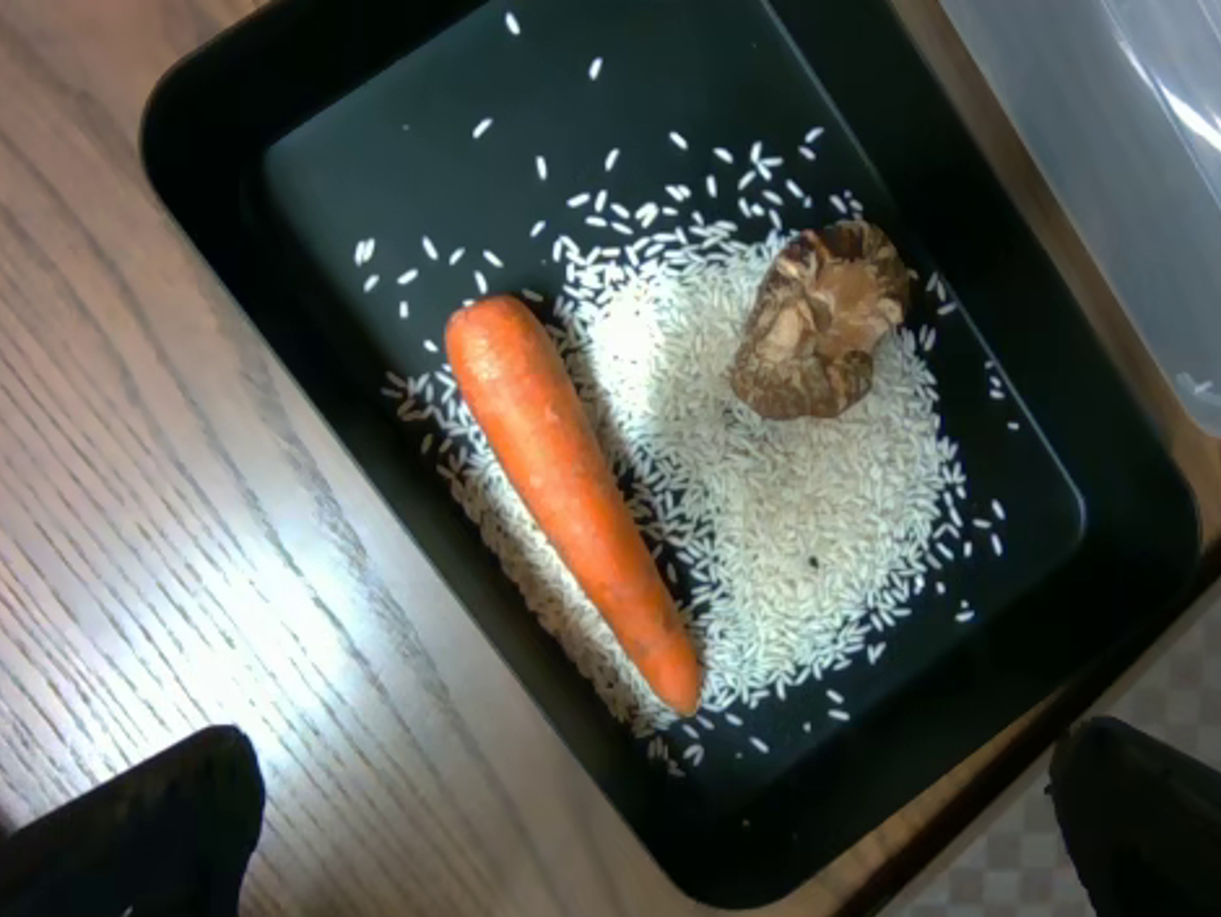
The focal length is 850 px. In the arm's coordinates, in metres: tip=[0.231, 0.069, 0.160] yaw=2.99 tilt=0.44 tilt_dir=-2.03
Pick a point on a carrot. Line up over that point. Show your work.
Carrot: at (580, 523)
Spot straight below the gripper: (584, 565)
Gap right in the image ≈ -0.001 m
Gap up in the image ≈ 0.012 m
Image right, in the arm's axes = (cos(yaw), sin(yaw)) = (cos(2.99), sin(2.99)) = (-0.989, 0.151)
Image up, in the arm's axes = (-sin(yaw), cos(yaw)) = (-0.151, -0.989)
Move = gap right × image right + gap up × image up = -0.001 × (-0.989, 0.151) + 0.012 × (-0.151, -0.989) = (-0.001, -0.012) m
New position = tip + move = (0.231, 0.069) + (-0.001, -0.012) = (0.230, 0.057) m
Length of the move = √((-0.001)² + (-0.012)²) = 0.012 m
Lined up already (within 0.02 m)? 0.012 < 0.02, so yes
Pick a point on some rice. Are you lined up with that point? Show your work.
Rice: at (811, 494)
Spot straight below the gripper: (584, 565)
Gap right in the image ≈ 0.073 m
Gap up in the image ≈ 0.019 m
Image right, in the arm's axes = (cos(yaw), sin(yaw)) = (cos(2.99), sin(2.99)) = (-0.989, 0.151)
Image up, in the arm's axes = (-sin(yaw), cos(yaw)) = (-0.151, -0.989)
Move = gap right × image right + gap up × image up = 0.073 × (-0.989, 0.151) + 0.019 × (-0.151, -0.989) = (-0.075, -0.008) m
New position = tip + move = (0.231, 0.069) + (-0.075, -0.008) = (0.156, 0.061) m
Length of the move = √((-0.075)² + (-0.008)²) = 0.075 m
Lined up (within 0.02 m)? 0.075 ≥ 0.02, so no
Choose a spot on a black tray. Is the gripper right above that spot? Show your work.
Black tray: at (346, 157)
Spot straight below the gripper: (584, 565)
Gap right in the image ≈ -0.070 m
Gap up in the image ≈ 0.118 m
Image right, in the arm's axes = (cos(yaw), sin(yaw)) = (cos(2.99), sin(2.99)) = (-0.989, 0.151)
Image up, in the arm's axes = (-sin(yaw), cos(yaw)) = (-0.151, -0.989)
Move = gap right × image right + gap up × image up = -0.070 × (-0.989, 0.151) + 0.118 × (-0.151, -0.989) = (0.051, -0.127) m
New position = tip + move = (0.231, 0.069) + (0.051, -0.127) = (0.282, -0.058) m
Length of the move = √(0.051² + (-0.127)²) = 0.137 m
Lined up (within 0.02 m)? 0.137 ≥ 0.02, so no
